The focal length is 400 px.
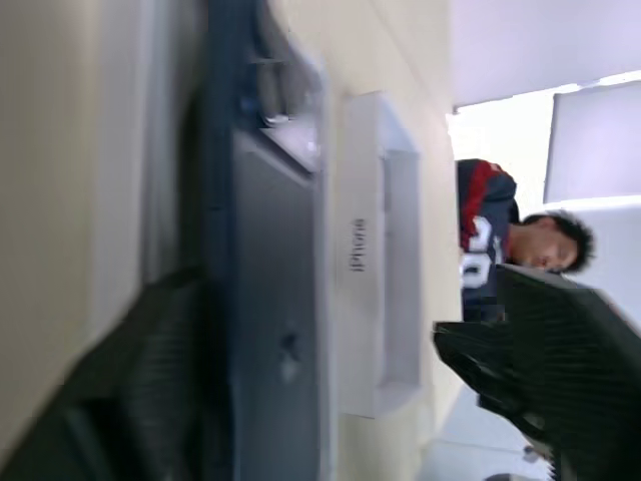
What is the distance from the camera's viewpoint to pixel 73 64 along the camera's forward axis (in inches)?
3.67

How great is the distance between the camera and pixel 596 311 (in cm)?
6.6

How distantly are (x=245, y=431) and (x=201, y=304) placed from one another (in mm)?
33

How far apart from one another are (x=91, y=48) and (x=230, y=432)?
0.318 ft

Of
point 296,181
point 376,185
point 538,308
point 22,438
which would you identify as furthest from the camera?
point 376,185

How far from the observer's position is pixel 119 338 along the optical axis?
61mm

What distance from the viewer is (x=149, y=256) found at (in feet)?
0.302

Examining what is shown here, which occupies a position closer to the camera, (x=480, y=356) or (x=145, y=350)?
(x=145, y=350)

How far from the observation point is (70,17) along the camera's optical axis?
9.4cm

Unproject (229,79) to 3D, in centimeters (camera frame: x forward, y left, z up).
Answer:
(8.9, 2.1, 3.7)

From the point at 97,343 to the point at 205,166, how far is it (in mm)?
43

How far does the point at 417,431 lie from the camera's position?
0.380 metres

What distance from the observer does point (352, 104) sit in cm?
24.4

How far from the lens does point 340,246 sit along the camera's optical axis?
0.225m

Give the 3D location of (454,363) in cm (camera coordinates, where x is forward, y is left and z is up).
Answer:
(17.6, -6.0, -5.4)

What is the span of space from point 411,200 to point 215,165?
241 millimetres

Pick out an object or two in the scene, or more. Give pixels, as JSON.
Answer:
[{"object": "person", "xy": [501, 235]}]

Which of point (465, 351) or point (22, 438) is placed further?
point (465, 351)
